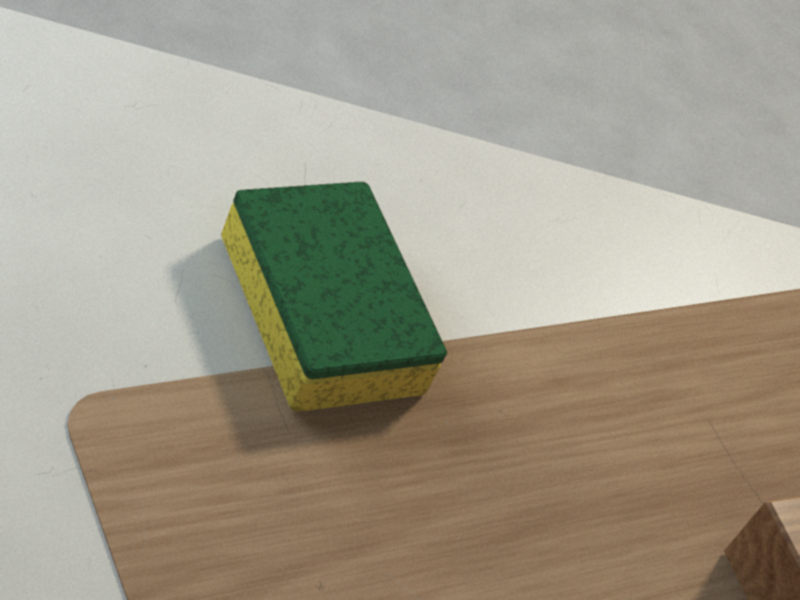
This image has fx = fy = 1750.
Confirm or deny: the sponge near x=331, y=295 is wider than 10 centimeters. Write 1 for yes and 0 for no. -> 0
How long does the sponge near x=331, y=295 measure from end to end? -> Approx. 9.0 centimeters.
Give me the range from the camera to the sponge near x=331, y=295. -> Approx. 63.9 centimeters.
